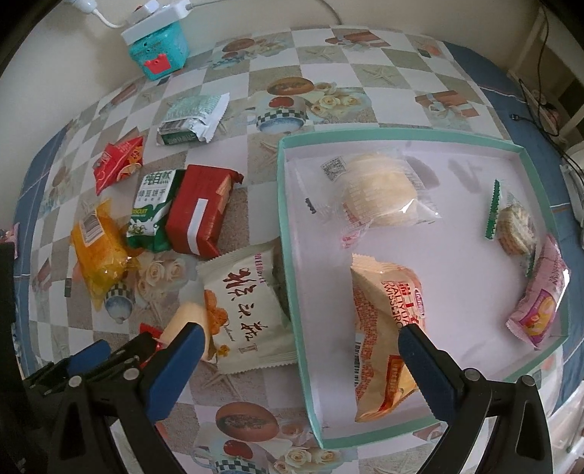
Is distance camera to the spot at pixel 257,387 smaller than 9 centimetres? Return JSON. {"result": false}
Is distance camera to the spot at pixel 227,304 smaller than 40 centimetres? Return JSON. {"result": true}
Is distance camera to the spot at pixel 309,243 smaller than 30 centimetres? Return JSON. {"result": true}
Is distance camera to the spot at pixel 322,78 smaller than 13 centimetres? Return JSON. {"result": false}
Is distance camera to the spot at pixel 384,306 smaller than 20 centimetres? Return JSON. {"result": true}
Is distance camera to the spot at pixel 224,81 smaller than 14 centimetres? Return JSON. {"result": false}
